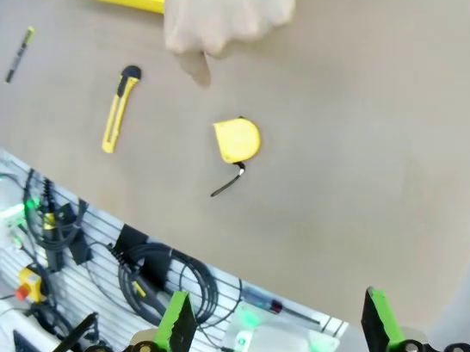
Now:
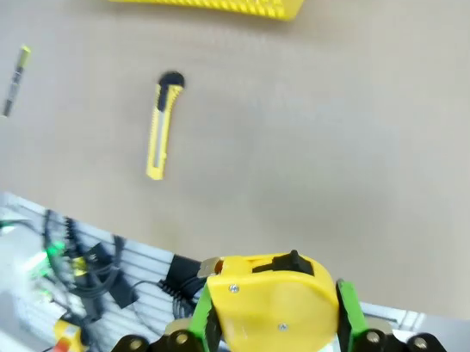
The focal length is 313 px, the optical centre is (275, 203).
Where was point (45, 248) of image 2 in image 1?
[24, 201]
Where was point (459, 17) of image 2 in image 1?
[397, 36]
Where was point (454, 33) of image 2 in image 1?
[387, 51]
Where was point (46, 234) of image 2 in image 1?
[27, 189]
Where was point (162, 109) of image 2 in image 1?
[120, 95]
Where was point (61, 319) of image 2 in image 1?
[27, 268]
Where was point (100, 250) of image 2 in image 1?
[69, 209]
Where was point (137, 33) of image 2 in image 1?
[114, 29]
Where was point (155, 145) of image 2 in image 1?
[111, 124]
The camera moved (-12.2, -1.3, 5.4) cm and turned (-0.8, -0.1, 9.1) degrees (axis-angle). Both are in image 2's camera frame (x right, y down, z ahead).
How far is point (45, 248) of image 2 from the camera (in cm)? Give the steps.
In image 1: (24, 201)
Lens distortion: too large to triangulate
Estimated depth ≈ 58.3 cm
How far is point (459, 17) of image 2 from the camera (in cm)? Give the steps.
In image 1: (397, 36)
Lens distortion: too large to triangulate
Estimated depth ≈ 33.0 cm
